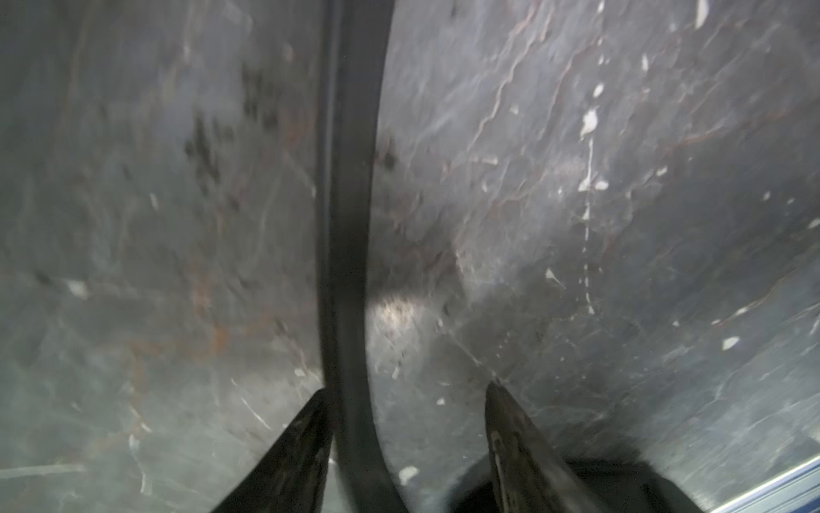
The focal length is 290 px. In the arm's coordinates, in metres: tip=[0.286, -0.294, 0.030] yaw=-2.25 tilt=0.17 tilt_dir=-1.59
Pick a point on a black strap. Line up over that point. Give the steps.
Black strap: at (347, 223)
Spot straight below the gripper: (403, 374)
Error right in the image ≈ -0.017 m
Error up in the image ≈ 0.057 m
Image right, in the arm's axes = (cos(yaw), sin(yaw)) = (cos(-2.25), sin(-2.25)) = (-0.628, -0.778)
Image up, in the arm's axes = (-sin(yaw), cos(yaw)) = (0.778, -0.628)
Move = error right × image right + error up × image up = -0.017 × (-0.628, -0.778) + 0.057 × (0.778, -0.628) = (0.055, -0.023) m
New position = tip + move = (0.286, -0.294) + (0.055, -0.023) = (0.341, -0.317) m
Length of the move = √(0.055² + (-0.023)²) = 0.060 m
Lined up already (within 0.02 m)? 0.060 ≥ 0.02, so no
